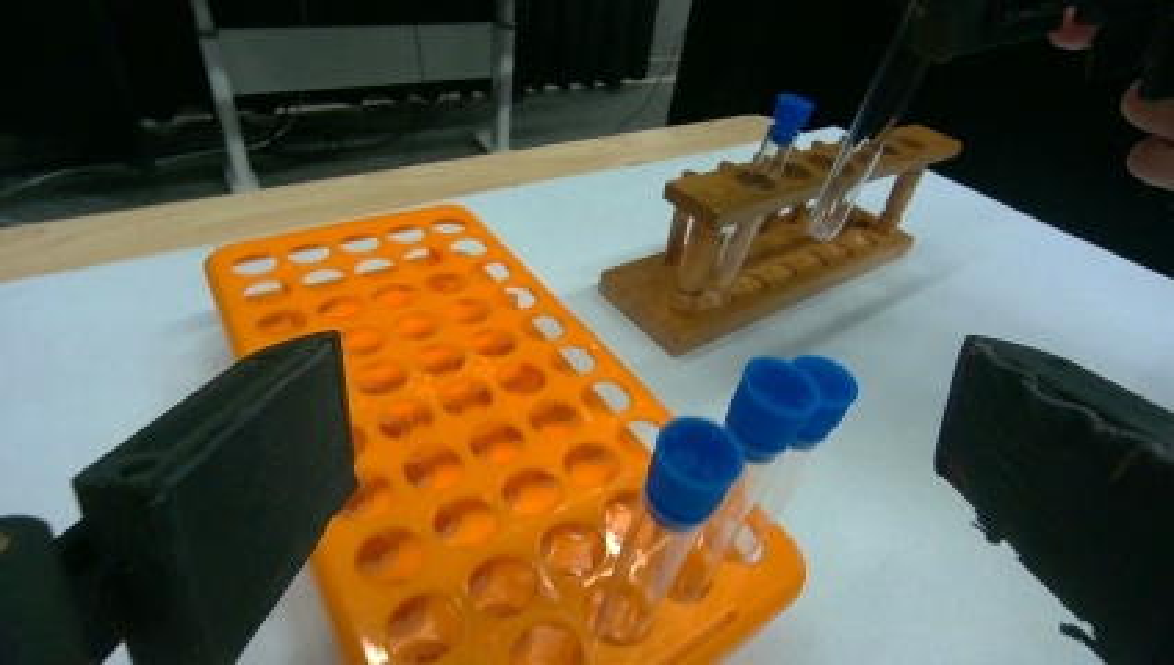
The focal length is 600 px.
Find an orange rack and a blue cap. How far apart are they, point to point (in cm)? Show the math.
Orange rack: at (508, 422), depth: about 20.5 cm
Blue cap: at (696, 466), depth: about 11.0 cm
Gap across the image: about 4.7 cm
Depth gap = 20.5 - 11.0 = 9.5 cm
Straight-line distance = sqrt(gap across the image^2 + depth gap^2) = sqrt(4.7^2 + 9.5^2) = 10.6 cm
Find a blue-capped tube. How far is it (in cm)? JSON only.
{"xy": [776, 397], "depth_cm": 12.2}
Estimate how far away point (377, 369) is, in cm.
21.9
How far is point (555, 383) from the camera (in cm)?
22.2
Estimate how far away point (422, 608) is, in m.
0.157
